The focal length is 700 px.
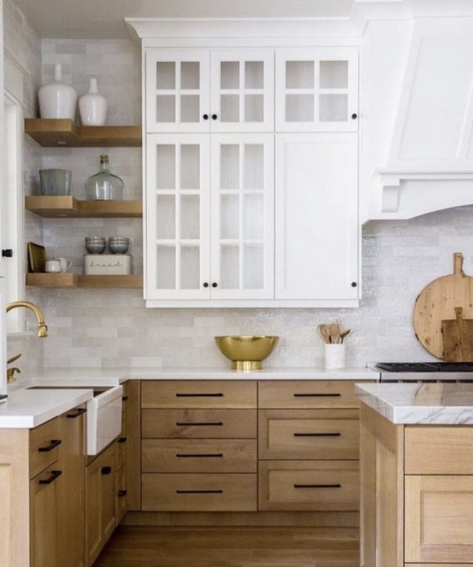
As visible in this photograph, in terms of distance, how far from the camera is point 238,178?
4.03m

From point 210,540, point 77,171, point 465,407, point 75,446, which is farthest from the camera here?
point 77,171

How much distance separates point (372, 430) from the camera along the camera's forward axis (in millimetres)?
2426

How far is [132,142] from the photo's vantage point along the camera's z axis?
13.6 feet

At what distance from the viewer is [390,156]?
12.4 feet

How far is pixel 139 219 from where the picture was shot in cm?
431

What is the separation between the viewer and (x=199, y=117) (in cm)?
402

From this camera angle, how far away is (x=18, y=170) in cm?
380

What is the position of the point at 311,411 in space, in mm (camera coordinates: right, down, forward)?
(406, 687, 3764)

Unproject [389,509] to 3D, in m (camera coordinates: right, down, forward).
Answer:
(0.47, 0.69, 2.13)

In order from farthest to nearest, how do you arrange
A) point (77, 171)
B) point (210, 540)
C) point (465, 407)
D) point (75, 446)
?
1. point (77, 171)
2. point (210, 540)
3. point (75, 446)
4. point (465, 407)

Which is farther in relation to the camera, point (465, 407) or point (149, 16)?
point (149, 16)

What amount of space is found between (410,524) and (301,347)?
2.31 metres

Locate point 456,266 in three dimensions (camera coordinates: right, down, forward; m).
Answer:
(1.33, -0.10, 4.25)

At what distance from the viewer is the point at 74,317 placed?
4.30m

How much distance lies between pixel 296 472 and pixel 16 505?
1996 mm

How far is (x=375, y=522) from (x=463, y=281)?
2.21 m

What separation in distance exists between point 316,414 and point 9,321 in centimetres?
172

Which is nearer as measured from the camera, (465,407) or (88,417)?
(465,407)

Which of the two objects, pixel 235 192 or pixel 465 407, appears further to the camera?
pixel 235 192

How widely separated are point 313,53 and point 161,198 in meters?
1.20

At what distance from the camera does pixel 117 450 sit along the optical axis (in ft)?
11.7

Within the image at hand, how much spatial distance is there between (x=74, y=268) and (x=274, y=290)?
4.08ft
